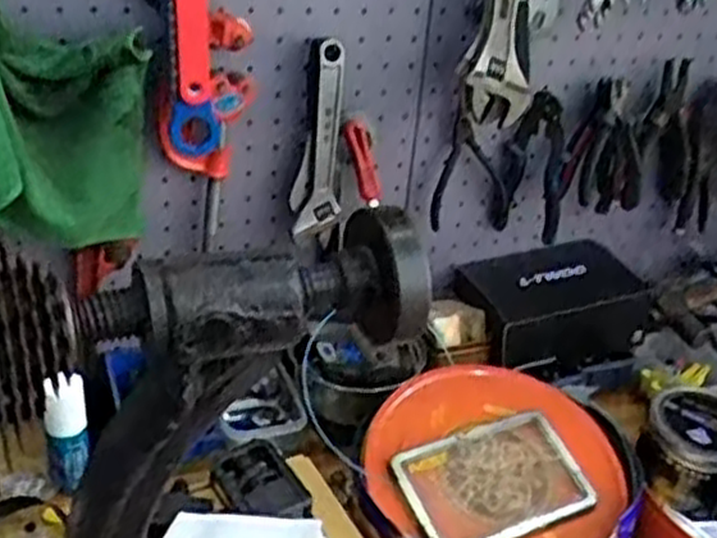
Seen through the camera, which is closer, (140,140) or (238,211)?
(140,140)

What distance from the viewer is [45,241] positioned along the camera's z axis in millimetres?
844

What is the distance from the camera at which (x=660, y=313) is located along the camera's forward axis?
1137mm

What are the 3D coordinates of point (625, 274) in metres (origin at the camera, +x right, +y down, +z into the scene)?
(0.345, 0.007, 1.121)

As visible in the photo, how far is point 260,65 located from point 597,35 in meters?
0.383

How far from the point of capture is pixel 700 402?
99.5cm

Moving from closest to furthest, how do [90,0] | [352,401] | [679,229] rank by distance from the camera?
[90,0], [352,401], [679,229]

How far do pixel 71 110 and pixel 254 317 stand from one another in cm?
56.3

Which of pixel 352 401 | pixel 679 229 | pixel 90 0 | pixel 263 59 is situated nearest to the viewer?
pixel 90 0

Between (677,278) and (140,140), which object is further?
(677,278)

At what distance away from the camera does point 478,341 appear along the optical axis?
106.2 centimetres

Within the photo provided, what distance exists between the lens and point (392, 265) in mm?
353

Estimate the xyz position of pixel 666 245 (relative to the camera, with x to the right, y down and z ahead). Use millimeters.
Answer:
(439, -34, 1237)

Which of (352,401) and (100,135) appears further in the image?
(352,401)

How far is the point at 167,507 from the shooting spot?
0.856 meters

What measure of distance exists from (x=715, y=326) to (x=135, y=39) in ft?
2.774

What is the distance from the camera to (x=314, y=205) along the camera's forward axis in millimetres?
977

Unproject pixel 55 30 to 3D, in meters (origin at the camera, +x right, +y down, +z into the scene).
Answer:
(-0.281, -0.222, 0.829)

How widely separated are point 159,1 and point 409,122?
0.313 meters

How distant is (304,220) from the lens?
3.258 ft

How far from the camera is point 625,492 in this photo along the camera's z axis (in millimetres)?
918

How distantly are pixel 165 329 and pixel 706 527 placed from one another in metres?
0.810

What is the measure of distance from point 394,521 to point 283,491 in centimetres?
11.2
